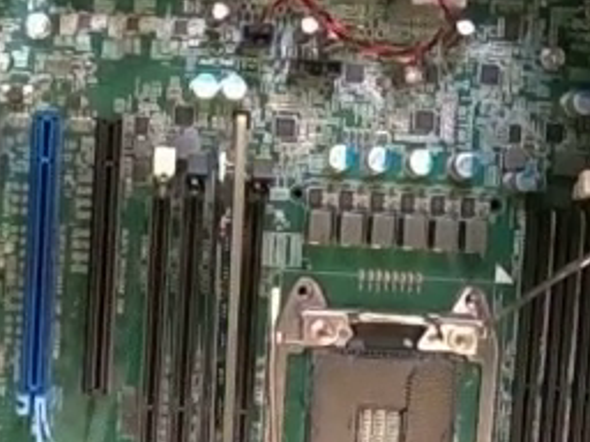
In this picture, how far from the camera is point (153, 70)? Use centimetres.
29.3 centimetres

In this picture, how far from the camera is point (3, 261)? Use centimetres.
28.4 centimetres

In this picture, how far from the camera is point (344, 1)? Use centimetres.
30.4 centimetres

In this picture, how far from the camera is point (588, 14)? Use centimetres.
32.1 centimetres

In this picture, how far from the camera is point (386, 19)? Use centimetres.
30.7 centimetres

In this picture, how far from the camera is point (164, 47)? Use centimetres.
29.4 centimetres

